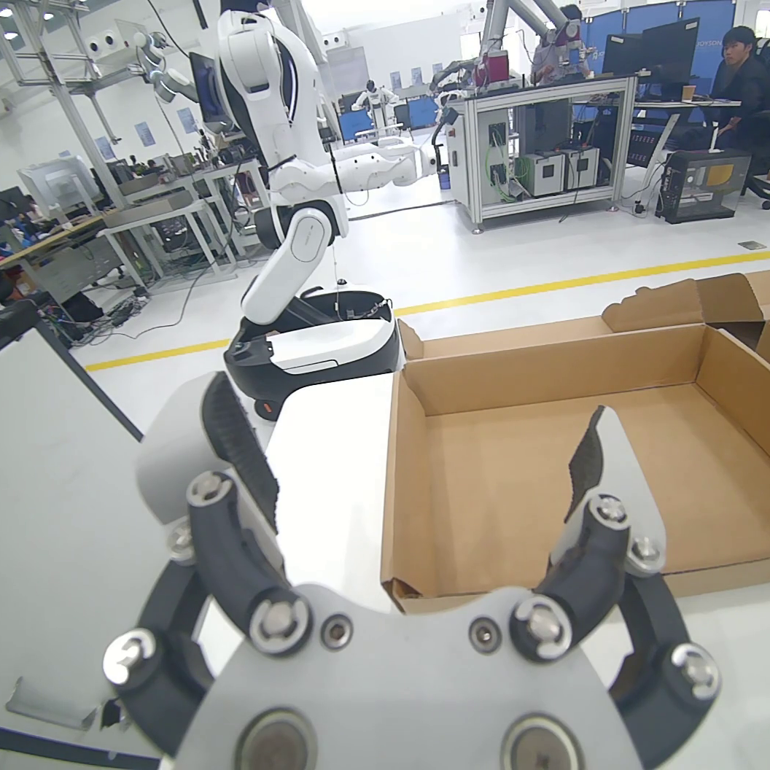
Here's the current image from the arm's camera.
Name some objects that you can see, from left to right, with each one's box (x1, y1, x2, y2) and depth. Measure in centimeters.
black computer monitor: [189, 52, 233, 125]; 88.2 cm
black office chair: [394, 103, 412, 136]; 460.9 cm
white metal box: [516, 153, 565, 197]; 267.3 cm
white metal box: [564, 147, 599, 191]; 267.0 cm
black computer monitor: [602, 34, 644, 76]; 239.2 cm
black computer monitor: [642, 18, 700, 98]; 207.6 cm

